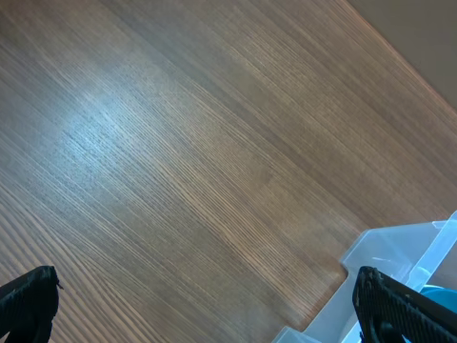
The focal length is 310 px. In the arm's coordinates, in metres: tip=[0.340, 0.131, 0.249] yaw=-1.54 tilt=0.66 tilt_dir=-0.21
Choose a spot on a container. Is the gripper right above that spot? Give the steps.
Container: pixel (434, 252)
Going straight down, the gripper lands at: (164, 243)
Offset right in the image ≈ 0.219 m
Offset up in the image ≈ -0.003 m
Image right, in the arm's axes = (cos(yaw), sin(yaw)) = (cos(-1.54), sin(-1.54)) = (0.031, -1.000)
Image up, in the arm's axes = (-sin(yaw), cos(yaw)) = (1.000, 0.031)
Move = offset right · image right + offset up · image up = 0.219 · (0.031, -1.000) + (-0.003) · (1.000, 0.031) = (0.004, -0.219) m
Goal = tip + move = (0.340, 0.131) + (0.004, -0.219) = (0.344, -0.088) m
Length of the move = √(0.004² + (-0.219)²) = 0.219 m
Lined up (within 0.02 m)? 0.219 ≥ 0.02, so no
